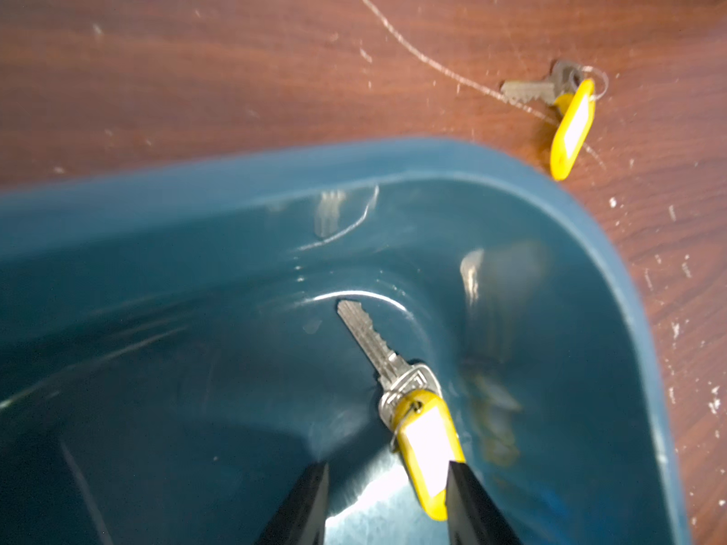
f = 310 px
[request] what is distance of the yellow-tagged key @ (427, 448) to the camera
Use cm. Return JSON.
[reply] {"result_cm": 10.3}
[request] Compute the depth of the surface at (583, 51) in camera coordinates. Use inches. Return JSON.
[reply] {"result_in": 5.9}
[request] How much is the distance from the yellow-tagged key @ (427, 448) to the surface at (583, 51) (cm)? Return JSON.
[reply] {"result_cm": 18.8}
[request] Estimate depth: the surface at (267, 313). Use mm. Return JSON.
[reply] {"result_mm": 91}
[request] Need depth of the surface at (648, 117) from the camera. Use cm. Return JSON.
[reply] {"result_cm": 16.8}
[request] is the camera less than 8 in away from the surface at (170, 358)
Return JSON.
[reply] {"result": true}
